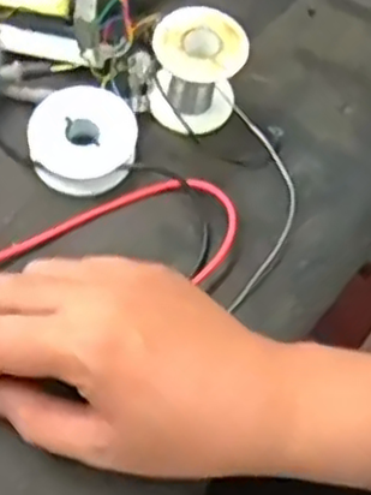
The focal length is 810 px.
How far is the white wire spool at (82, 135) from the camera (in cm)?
47.7
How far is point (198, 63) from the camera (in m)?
0.457
